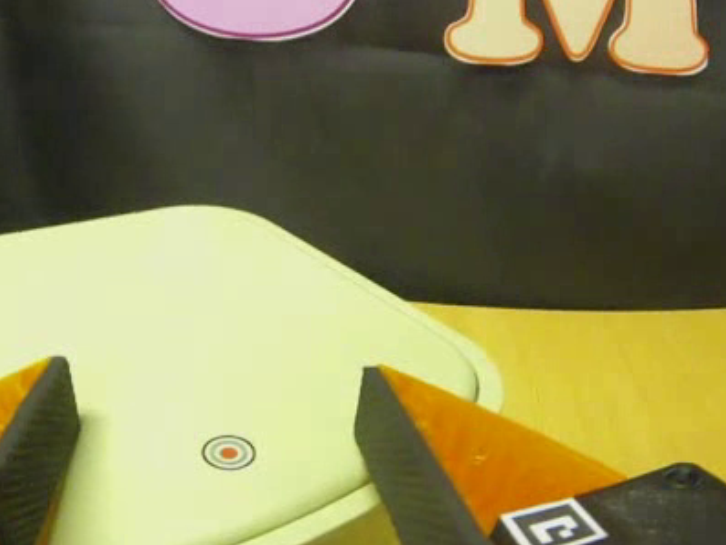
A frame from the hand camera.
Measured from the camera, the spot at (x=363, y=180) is 65.5 cm away.
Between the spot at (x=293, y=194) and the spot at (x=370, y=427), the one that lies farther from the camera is the spot at (x=293, y=194).
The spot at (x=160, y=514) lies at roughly 12.7 cm from the camera.
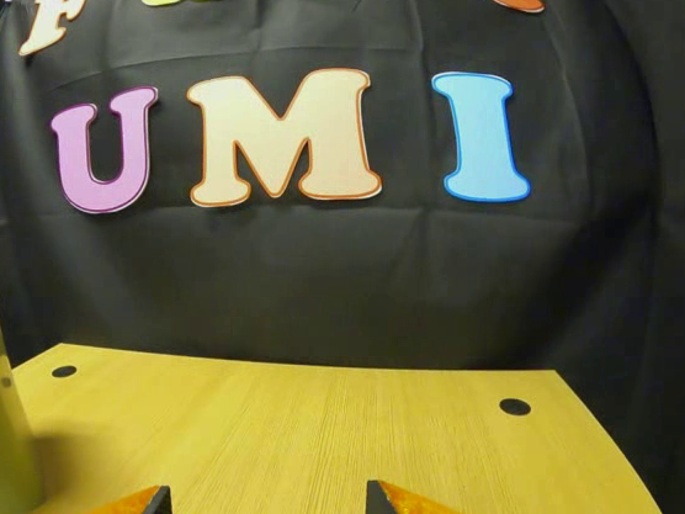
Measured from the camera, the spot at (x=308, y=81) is 67.7 cm away.
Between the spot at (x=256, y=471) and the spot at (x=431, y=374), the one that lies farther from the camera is the spot at (x=431, y=374).
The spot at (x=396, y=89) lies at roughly 67.2 cm from the camera.
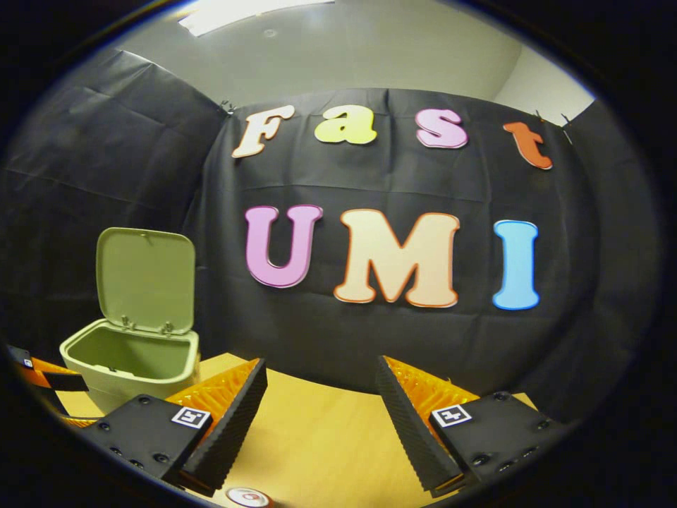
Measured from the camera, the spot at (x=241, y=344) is 66.7 cm away.
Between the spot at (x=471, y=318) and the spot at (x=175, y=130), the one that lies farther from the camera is the spot at (x=175, y=130).
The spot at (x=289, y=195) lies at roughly 70.3 cm from the camera.
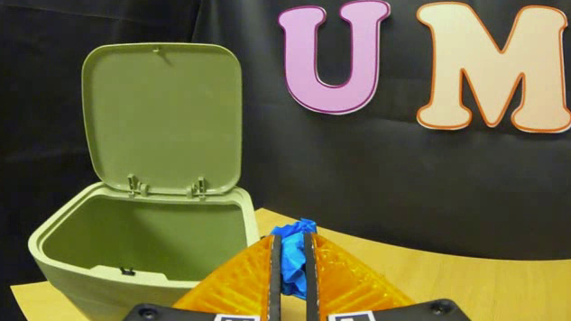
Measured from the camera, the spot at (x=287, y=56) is 66.1 cm away.
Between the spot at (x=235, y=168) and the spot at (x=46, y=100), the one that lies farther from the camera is the spot at (x=46, y=100).
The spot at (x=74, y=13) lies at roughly 65.9 cm from the camera.
